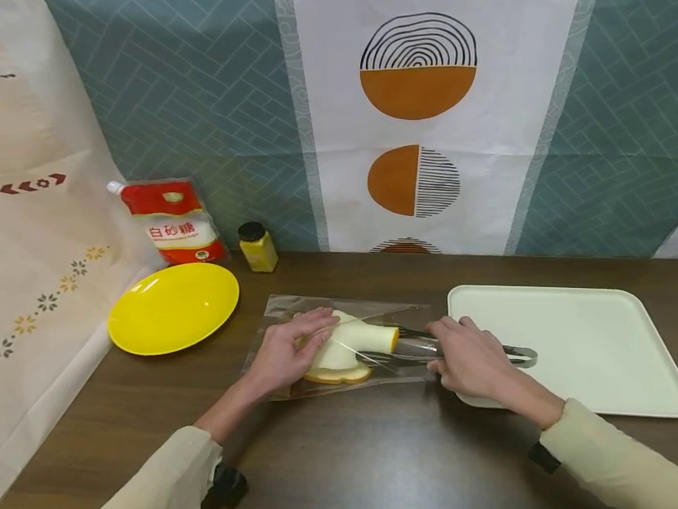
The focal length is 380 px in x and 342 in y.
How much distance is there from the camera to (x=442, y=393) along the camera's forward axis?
517 mm

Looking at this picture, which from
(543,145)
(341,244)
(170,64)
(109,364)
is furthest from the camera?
(341,244)

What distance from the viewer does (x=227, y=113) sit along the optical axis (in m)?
0.52

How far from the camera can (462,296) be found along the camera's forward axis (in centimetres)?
60.5

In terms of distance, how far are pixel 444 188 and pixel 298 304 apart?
0.32 m

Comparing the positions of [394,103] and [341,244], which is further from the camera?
[341,244]

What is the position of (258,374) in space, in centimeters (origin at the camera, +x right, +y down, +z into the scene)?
(-9.3, 15.7, 47.4)

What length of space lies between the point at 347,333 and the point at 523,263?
0.39m

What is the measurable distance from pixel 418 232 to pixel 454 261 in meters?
0.10

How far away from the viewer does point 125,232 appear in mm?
696

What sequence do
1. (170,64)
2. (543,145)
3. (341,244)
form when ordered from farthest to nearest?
(341,244), (543,145), (170,64)

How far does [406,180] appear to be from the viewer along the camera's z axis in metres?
0.62

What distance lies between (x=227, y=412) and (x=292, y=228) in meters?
0.38

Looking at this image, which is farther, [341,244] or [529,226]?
[341,244]

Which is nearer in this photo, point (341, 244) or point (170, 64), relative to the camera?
point (170, 64)

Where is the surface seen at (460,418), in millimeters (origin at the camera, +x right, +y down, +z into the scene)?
(157, 235, 489)

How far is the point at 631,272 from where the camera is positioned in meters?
0.65

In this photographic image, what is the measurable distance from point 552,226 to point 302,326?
464 mm

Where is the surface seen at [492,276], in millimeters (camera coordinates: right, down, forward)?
(280, 44, 674)

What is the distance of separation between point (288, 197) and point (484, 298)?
369 mm

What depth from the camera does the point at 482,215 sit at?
0.63 metres

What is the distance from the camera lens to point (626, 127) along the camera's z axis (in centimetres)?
49.4

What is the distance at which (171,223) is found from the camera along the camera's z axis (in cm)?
68.4
